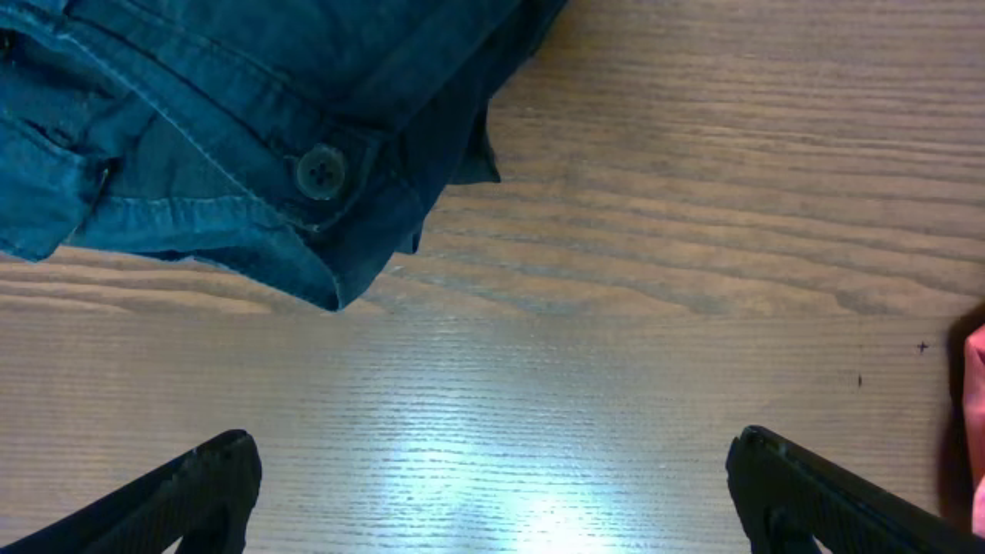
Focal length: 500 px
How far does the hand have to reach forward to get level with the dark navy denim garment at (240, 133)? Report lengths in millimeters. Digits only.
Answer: 79
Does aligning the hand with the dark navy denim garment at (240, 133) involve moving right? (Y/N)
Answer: N
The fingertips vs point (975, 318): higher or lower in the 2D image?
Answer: lower
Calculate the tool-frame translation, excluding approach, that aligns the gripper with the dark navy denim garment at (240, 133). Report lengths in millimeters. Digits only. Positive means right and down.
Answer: -74, -46
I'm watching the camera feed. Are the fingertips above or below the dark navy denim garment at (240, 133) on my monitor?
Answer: below
